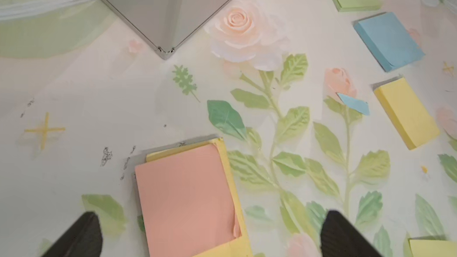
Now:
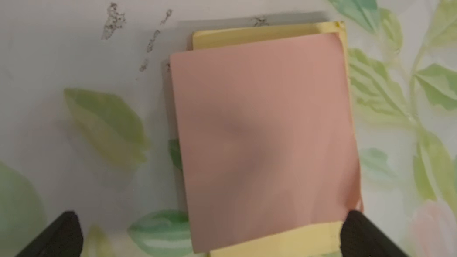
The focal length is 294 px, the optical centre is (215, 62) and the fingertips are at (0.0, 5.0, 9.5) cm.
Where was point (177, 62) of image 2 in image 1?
[138, 170]
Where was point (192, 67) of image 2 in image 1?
[146, 171]
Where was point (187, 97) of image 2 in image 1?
[144, 188]
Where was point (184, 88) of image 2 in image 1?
[143, 183]
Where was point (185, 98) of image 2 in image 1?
[143, 189]
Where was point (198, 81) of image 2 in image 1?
[149, 178]
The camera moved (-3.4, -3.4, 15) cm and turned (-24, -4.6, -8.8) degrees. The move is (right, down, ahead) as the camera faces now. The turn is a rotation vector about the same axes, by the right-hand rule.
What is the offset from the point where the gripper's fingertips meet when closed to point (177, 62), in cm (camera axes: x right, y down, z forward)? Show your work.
Same point in image 1: (138, 170)
Lens distortion: small, but non-square pixels can throw off triangulation
Depth ≈ 11.9 cm
Right of the camera = (x − centre x) × depth ÷ focal length = (177 − 215) × 11.9 ÷ 294 = -1.5 cm
Down from the camera = (y − centre y) × depth ÷ focal length = (62 − 62) × 11.9 ÷ 294 = 0.0 cm
Offset = (right, down, depth) − fingertips = (-1.5, 0.0, 11.9) − (0.0, 5.0, 9.5) = (-1.5, -5.0, 2.4) cm
Would the fingertips close on that exact spot? no
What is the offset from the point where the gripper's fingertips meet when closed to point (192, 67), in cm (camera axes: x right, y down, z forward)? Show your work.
Same point in image 1: (146, 171)
Lens distortion: small, but non-square pixels can throw off triangulation
Depth ≈ 12.0 cm
Right of the camera = (x − centre x) × depth ÷ focal length = (192 − 215) × 12.0 ÷ 294 = -0.9 cm
Down from the camera = (y − centre y) × depth ÷ focal length = (67 − 62) × 12.0 ÷ 294 = 0.2 cm
Offset = (right, down, depth) − fingertips = (-0.9, 0.2, 12.0) − (0.0, 5.0, 9.5) = (-0.9, -4.8, 2.5) cm
Would the fingertips close on that exact spot? no
